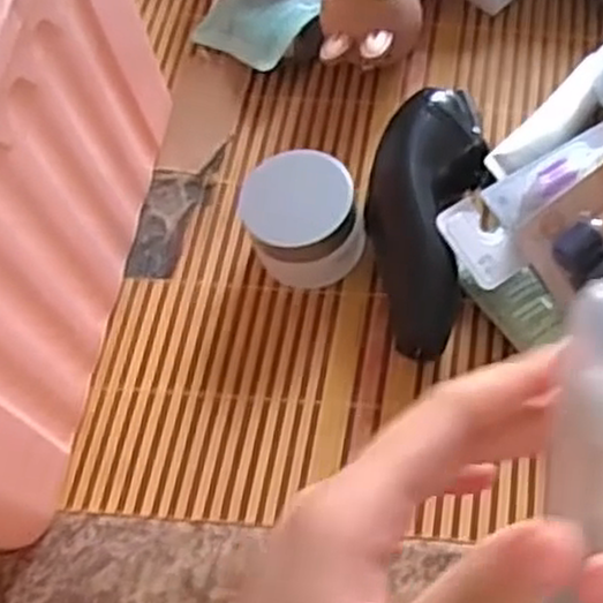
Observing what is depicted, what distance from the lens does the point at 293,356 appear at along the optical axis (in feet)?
1.38

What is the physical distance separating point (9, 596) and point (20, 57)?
0.729 ft

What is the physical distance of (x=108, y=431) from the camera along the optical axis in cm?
42.1

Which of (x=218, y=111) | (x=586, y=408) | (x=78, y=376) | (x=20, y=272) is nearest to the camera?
(x=586, y=408)

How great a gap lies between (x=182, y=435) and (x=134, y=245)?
0.11 meters

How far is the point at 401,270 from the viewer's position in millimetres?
393

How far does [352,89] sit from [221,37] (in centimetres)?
8.1

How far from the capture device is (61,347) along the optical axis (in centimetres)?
40.9

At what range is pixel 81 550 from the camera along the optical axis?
39.4 cm

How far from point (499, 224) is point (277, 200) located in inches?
4.08

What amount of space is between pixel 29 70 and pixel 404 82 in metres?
0.21

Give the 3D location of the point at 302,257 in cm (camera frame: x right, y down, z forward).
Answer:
(0.2, -2.1, 40.7)

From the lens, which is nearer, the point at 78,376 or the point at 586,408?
the point at 586,408

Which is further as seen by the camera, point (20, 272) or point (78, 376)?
point (78, 376)

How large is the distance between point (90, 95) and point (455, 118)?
0.545 feet

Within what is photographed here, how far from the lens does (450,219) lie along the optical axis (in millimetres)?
389

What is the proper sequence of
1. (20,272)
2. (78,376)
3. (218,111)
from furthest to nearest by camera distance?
(218,111), (78,376), (20,272)

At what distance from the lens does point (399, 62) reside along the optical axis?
47.9 cm

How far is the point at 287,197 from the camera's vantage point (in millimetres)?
406

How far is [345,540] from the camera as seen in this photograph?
21.5 centimetres

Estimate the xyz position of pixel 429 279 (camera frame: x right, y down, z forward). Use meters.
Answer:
(0.059, -0.010, 0.387)

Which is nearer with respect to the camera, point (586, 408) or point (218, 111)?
point (586, 408)

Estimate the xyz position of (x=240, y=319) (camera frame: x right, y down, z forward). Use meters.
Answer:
(-0.028, 0.008, 0.437)
